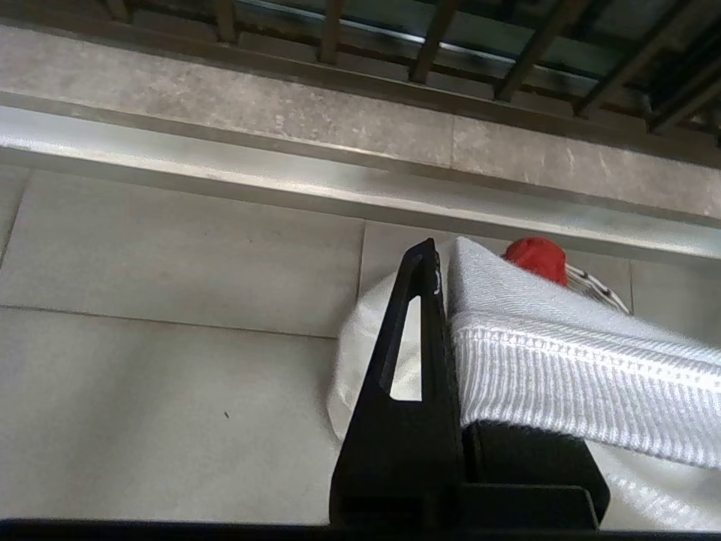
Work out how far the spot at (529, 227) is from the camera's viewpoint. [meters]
It's about 0.950 meters away.
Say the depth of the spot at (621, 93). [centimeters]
It's about 77.5 centimeters away.
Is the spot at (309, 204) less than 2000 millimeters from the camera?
yes
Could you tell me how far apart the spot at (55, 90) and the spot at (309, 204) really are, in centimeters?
It's about 42.6 centimeters.
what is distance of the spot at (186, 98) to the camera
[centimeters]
Approximately 70.6 centimeters.
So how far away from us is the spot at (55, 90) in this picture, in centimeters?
It's roughly 68.2 centimeters from the lens.
